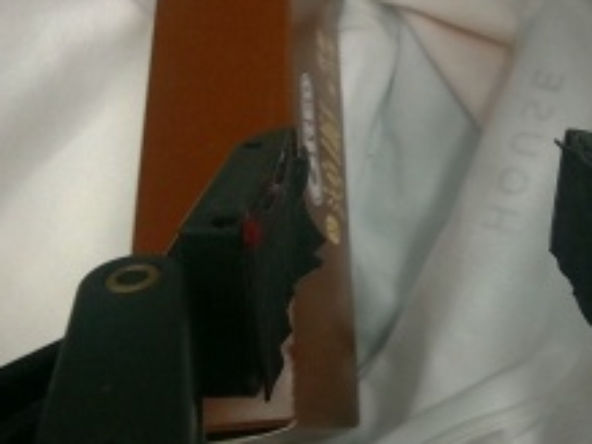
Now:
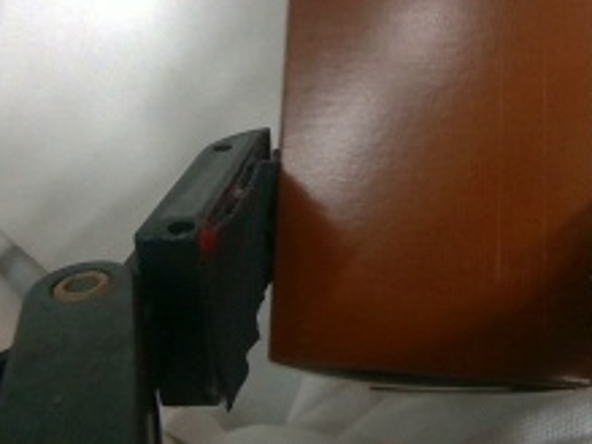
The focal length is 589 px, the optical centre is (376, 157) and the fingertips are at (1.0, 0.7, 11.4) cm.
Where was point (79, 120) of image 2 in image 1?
[35, 319]
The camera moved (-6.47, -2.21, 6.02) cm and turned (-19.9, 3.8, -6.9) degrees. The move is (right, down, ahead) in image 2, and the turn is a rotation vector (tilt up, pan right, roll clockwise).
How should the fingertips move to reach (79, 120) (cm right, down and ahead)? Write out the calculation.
Match in image 1: (35, 319)
Lens distortion: small
Corrected for the turn = (35, 319) rotated by (19.9, -3.8, 6.9) degrees = (-16, 68)
Shift in x = -16 − 79 = -95 px
Pixels from centre = -16 − 376 = -392 px
Depth = (focal length × move right − pixels from centre × move ahead) / shift = (589 × (-6.47) − (-392) × 6.02) / (-95) = (-3810.83 − (-2359.84)) / (-95) = -1450.99 / (-95) = 15.3 cm
Right of the camera = (x − centre x) × depth / focal length = (79 − 376) × 15.3 / 589 = -7.7 cm
Down from the camera = (y − centre y) × depth / focal length = (120 − 157) × 15.3 / 589 = -1.0 cm
Offset = (right, down, depth) − fingertips = (-7.7, -1.0, 15.3) − (1.0, 0.7, 11.4) = (-8.7, -1.7, 3.9) cm
Between the fingers? no
